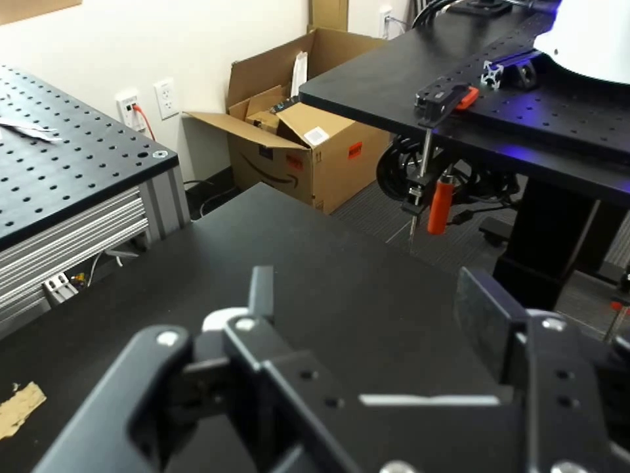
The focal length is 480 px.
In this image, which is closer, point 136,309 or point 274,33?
point 136,309

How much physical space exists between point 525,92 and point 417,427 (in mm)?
519

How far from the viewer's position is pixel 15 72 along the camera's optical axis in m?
0.617

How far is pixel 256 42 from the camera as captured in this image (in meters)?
1.493

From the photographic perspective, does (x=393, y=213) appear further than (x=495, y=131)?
Yes

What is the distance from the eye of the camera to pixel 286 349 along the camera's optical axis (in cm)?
10.5

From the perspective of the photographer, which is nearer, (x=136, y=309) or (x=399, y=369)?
(x=399, y=369)

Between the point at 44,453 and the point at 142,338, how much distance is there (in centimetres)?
28.9

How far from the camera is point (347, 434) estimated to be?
7.7 cm

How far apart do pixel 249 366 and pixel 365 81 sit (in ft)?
1.828

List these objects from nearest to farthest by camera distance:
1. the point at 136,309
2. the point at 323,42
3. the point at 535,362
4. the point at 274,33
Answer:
the point at 535,362
the point at 136,309
the point at 274,33
the point at 323,42

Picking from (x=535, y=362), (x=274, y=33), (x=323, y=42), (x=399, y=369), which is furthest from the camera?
(x=323, y=42)

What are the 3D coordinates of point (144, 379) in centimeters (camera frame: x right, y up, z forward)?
(-3.5, -2.9, 9.6)

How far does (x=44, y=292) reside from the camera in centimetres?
42.2

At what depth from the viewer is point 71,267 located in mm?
427

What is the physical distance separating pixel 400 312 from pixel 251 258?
0.152m

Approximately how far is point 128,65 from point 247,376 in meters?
1.272

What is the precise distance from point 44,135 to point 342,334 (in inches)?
14.29

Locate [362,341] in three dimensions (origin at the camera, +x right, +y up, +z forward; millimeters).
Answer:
(38, -86, 397)

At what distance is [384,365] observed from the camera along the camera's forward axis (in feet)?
1.249

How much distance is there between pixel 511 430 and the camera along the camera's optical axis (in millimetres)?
91

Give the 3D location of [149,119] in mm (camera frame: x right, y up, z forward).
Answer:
(-462, 327, 1310)

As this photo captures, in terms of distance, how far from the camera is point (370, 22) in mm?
1915
